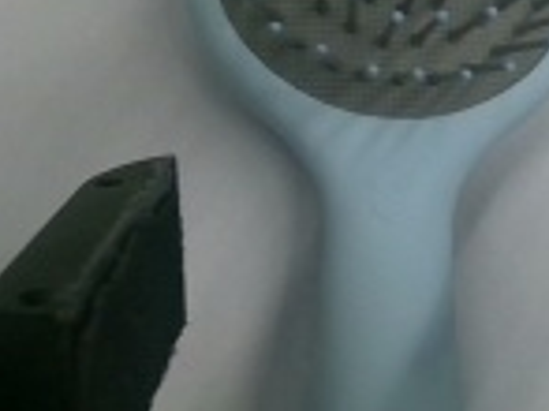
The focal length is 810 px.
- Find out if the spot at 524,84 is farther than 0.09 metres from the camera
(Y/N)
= Y
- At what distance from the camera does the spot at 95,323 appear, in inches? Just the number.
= 2.8
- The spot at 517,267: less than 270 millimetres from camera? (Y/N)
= Y
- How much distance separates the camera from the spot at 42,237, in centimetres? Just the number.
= 8.2
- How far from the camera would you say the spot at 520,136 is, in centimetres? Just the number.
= 15.0
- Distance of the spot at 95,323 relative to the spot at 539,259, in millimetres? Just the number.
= 97
